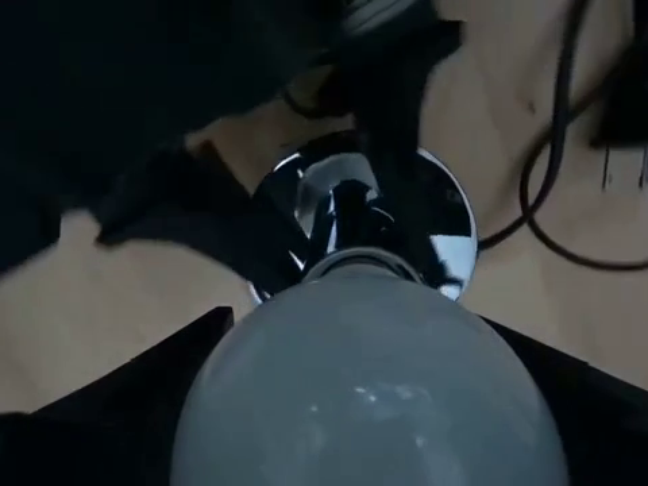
<question>Which of these two is further from the camera: the point at (45, 289), the point at (574, 30)?</question>
<answer>The point at (45, 289)</answer>
<question>Checking: how far is the point at (20, 389) from my camera right now? Report lengths in centimetres.</question>
<answer>22.4 cm</answer>
<question>From the point at (573, 173), how far is the point at (574, 30)? Report lengths in centimetres.</question>
<answer>5.7 cm</answer>
<question>Find the depth of the point at (285, 431). Report lengths in centimetres.</question>
<answer>6.1 cm</answer>
